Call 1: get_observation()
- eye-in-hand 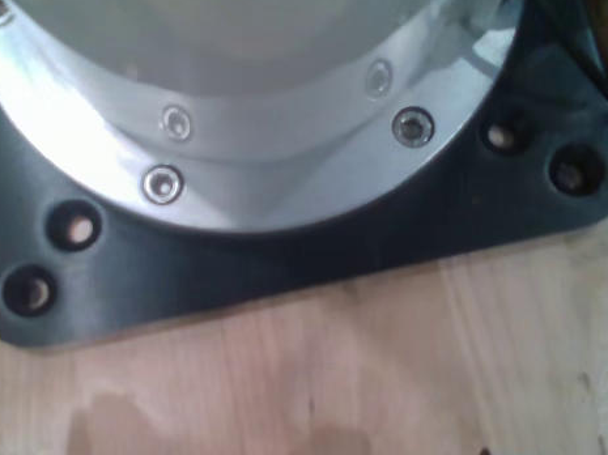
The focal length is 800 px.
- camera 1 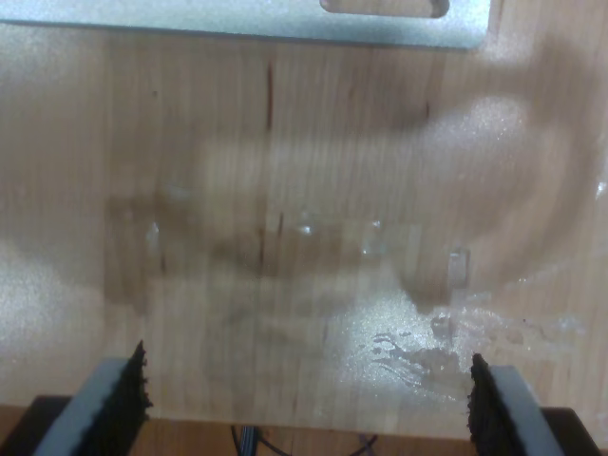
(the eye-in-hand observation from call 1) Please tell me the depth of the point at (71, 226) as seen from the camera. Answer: 181 millimetres
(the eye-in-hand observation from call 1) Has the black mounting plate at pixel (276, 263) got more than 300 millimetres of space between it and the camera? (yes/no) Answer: no
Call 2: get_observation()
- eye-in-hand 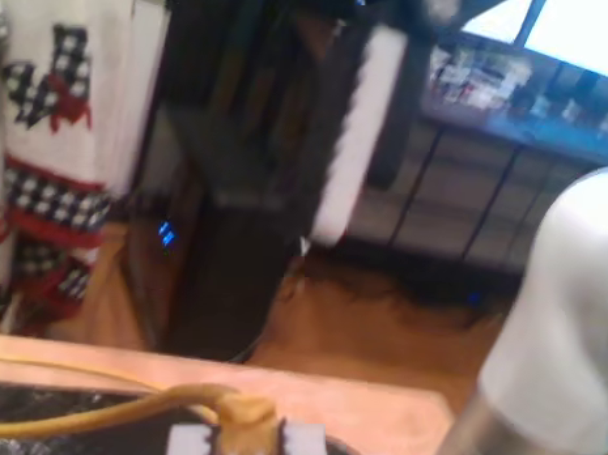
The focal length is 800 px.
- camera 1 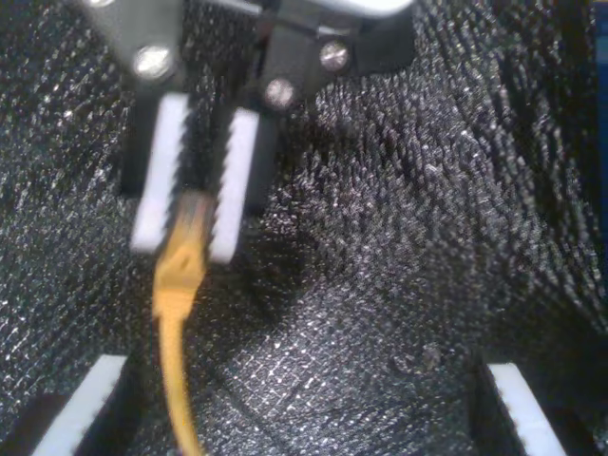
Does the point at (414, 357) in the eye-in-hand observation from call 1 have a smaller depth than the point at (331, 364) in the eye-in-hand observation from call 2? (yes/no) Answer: yes
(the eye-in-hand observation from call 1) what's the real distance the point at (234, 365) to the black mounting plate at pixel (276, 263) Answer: 25 millimetres
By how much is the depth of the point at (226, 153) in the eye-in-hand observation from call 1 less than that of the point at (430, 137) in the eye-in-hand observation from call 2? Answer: 2064 millimetres
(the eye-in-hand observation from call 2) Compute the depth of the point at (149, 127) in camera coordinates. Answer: 2228 millimetres
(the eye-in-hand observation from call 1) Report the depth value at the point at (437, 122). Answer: 171 millimetres
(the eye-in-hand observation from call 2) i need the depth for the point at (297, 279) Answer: 2321 millimetres
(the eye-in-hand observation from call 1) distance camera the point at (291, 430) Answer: 176 millimetres
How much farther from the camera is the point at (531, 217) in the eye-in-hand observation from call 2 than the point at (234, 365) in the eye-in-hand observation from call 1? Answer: 2210 millimetres
